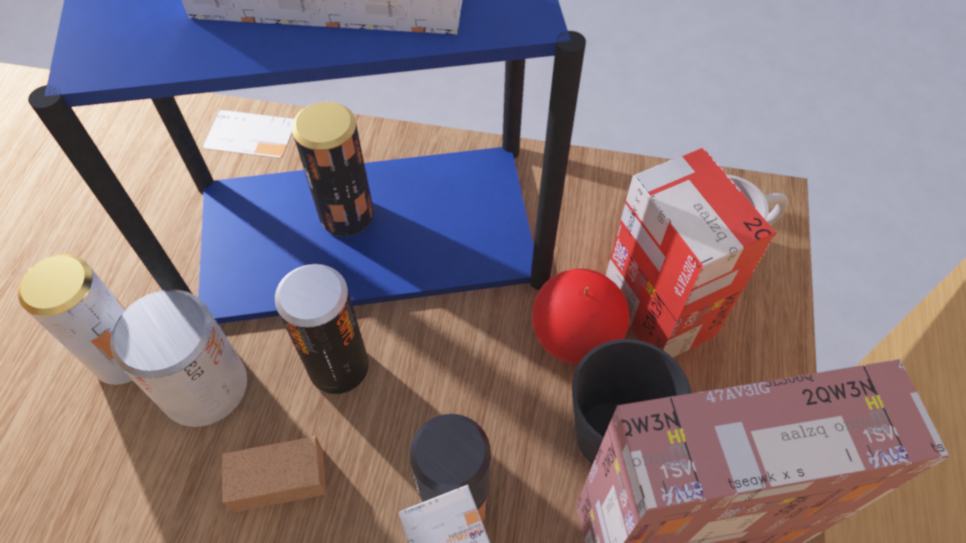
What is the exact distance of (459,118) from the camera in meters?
1.98

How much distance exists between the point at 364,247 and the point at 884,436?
0.47 meters

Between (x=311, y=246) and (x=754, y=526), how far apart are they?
0.45 m

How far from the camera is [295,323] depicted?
542 millimetres

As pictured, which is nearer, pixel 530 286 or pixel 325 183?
pixel 325 183

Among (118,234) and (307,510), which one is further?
(118,234)

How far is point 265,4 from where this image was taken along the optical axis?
1.513 feet

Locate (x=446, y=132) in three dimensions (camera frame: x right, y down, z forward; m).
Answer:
(-0.039, -0.149, 0.811)

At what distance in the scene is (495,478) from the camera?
0.62m

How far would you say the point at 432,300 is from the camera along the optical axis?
703 mm

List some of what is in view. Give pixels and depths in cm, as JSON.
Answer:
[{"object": "box", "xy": [685, 251], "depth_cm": 54.1}]

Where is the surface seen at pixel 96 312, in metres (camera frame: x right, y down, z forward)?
(-0.293, 0.031, 0.573)

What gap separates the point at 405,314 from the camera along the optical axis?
69.5cm

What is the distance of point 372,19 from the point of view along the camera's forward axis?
1.521 feet

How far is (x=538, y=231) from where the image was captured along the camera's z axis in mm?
633

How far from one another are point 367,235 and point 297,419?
188mm

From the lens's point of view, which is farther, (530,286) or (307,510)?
(530,286)

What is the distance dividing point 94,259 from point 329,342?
30.8cm
